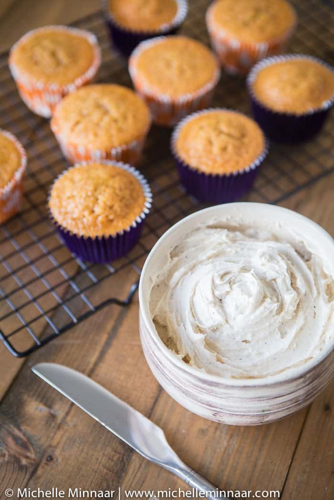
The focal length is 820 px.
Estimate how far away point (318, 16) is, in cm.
74.7
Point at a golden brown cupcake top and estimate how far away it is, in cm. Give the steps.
Location: (101, 116)
Edges: (52, 118), (149, 115)
Apparent span = √((149 − 52)² + (118 − 115)²) = 97 px
Real span ≈ 7.3 cm
Depth = focal length × real span ÷ apparent span = 820 × 7.3 ÷ 97 = 61.7 cm
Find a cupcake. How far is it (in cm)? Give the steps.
Location: (99, 209)
Edges: (77, 256), (121, 163)
Apparent span = √((121 − 77)² + (256 − 163)²) = 103 px
Real span ≈ 7.1 cm
Depth = focal length × real span ÷ apparent span = 820 × 7.1 ÷ 103 = 56.5 cm
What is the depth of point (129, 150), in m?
0.622
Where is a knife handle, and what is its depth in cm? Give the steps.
Location: (199, 483)
Edges: (177, 469), (224, 498)
Apparent span = √((224 − 177)² + (498 − 469)²) = 55 px
Real span ≈ 3.2 cm
Depth = focal length × real span ÷ apparent span = 820 × 3.2 ÷ 55 = 47.7 cm
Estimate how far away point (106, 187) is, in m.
0.568
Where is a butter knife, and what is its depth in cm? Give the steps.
Location: (123, 423)
Edges: (40, 363), (225, 496)
Apparent span = √((225 − 40)² + (496 − 363)²) = 228 px
Real span ≈ 13.8 cm
Depth = focal length × real span ÷ apparent span = 820 × 13.8 ÷ 228 = 49.6 cm
